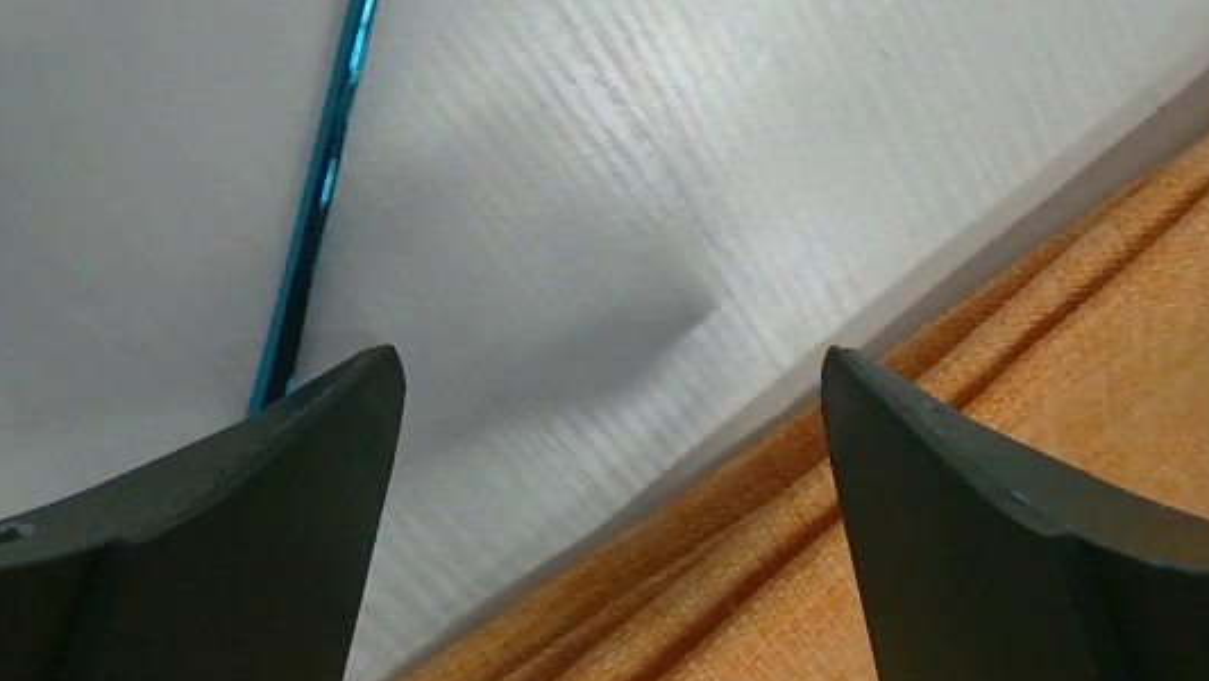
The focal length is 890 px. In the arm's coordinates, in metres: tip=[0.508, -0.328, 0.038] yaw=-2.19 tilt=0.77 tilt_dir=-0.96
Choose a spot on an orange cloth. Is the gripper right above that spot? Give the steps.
Orange cloth: pixel (695, 661)
Spot straight below the gripper: (580, 342)
Gap right in the picture ≈ 0.016 m
Gap up in the picture ≈ -0.057 m
Picture right, in the arm's axes = (cos(yaw), sin(yaw)) = (cos(-2.19), sin(-2.19)) = (-0.580, -0.814)
Picture up, in the arm's axes = (-sin(yaw), cos(yaw)) = (0.814, -0.580)
Move = gap right × picture right + gap up × picture up = 0.016 × (-0.580, -0.814) + (-0.057) × (0.814, -0.580) = (-0.056, 0.020) m
New position = tip + move = (0.508, -0.328) + (-0.056, 0.020) = (0.452, -0.308) m
Length of the move = √((-0.056)² + 0.020²) = 0.059 m
Lined up (within 0.02 m)? 0.059 ≥ 0.02, so no
